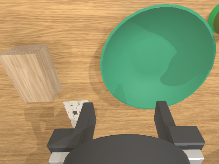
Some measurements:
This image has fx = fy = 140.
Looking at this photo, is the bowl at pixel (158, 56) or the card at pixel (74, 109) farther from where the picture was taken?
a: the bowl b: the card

b

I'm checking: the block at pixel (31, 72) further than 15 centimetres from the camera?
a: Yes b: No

a

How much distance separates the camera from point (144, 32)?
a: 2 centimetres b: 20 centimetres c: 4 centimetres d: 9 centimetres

b

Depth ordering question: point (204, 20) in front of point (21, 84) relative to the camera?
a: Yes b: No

a

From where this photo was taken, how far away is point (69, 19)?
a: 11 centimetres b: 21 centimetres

b

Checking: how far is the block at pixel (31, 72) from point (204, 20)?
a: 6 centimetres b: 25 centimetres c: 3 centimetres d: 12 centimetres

b

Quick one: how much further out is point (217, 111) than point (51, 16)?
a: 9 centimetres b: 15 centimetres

a

